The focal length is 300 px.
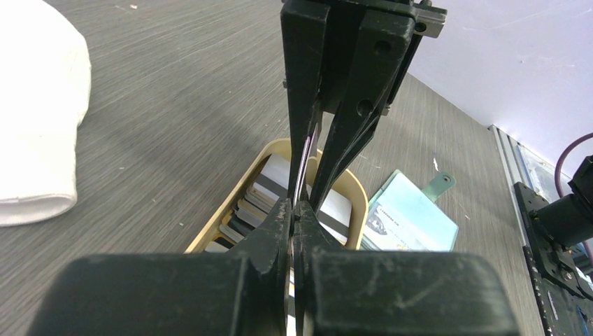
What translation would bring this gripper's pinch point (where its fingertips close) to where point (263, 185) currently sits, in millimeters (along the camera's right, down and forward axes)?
(-22, -6, 83)

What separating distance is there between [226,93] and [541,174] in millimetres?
661

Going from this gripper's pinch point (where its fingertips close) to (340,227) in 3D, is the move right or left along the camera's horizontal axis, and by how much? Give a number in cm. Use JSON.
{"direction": "right", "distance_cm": 3.8}

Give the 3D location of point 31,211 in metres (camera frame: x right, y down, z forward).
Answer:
(-0.153, 0.024, 0.172)

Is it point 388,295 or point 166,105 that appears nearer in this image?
point 388,295

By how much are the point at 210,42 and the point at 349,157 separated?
0.277m

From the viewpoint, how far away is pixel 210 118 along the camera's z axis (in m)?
0.302

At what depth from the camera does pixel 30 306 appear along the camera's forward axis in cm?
15.8

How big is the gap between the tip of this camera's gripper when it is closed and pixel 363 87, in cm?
6.9

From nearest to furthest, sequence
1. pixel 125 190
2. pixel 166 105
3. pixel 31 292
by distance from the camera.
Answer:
pixel 31 292, pixel 125 190, pixel 166 105

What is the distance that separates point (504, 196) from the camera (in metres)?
0.494

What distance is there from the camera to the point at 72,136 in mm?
202

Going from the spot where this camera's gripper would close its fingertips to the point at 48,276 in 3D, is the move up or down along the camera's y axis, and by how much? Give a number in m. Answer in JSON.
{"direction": "down", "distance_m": 0.042}

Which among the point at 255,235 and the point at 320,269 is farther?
the point at 255,235

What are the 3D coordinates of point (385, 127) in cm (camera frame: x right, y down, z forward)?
(13.5, -6.4, 45.5)

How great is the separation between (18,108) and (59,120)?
2.2 cm

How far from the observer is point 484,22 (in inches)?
22.91

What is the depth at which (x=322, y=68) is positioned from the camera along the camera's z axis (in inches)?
6.14

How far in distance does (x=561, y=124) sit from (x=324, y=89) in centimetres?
72.9

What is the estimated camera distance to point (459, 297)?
0.102 ft

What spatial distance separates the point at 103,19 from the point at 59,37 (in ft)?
0.346

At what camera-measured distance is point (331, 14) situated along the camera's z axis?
5.58 inches

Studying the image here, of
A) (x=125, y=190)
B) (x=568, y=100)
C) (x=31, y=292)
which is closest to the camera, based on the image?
(x=31, y=292)

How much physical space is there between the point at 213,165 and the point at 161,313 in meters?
0.246

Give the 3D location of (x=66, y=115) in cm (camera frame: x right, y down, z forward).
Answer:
(-16.0, -3.8, 20.8)

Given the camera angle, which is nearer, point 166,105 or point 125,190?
point 125,190

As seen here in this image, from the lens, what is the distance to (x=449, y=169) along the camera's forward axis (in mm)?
464
